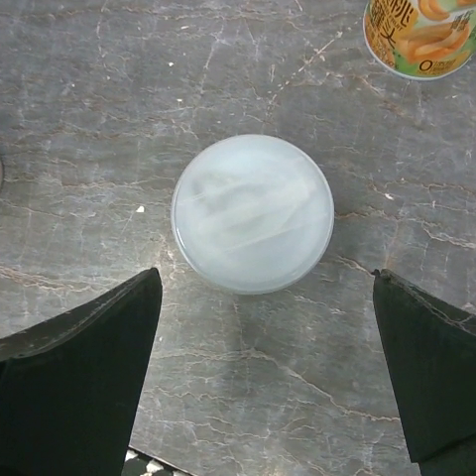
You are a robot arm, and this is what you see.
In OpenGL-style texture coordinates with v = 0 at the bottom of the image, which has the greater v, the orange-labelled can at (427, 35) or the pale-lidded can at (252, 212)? the orange-labelled can
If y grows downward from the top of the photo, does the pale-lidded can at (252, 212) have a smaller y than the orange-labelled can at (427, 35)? no
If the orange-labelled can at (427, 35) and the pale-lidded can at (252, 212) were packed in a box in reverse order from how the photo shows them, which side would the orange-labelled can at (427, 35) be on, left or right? left
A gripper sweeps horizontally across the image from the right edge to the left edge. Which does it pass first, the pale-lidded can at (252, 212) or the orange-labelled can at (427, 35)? the orange-labelled can
